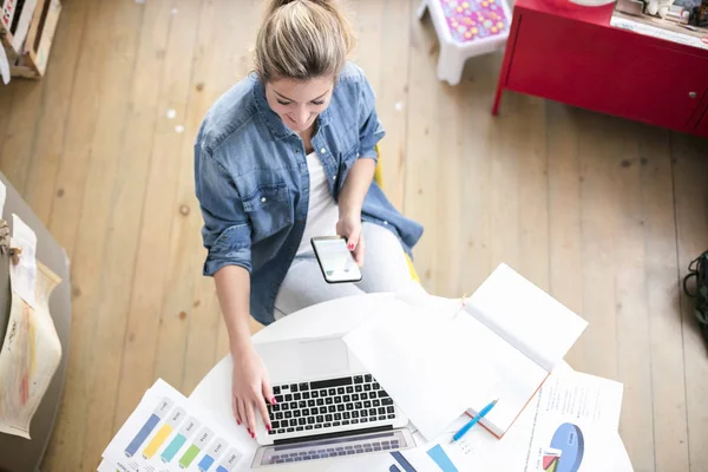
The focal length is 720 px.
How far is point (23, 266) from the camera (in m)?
1.784
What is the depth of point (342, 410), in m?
1.387
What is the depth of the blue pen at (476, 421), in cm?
137.1
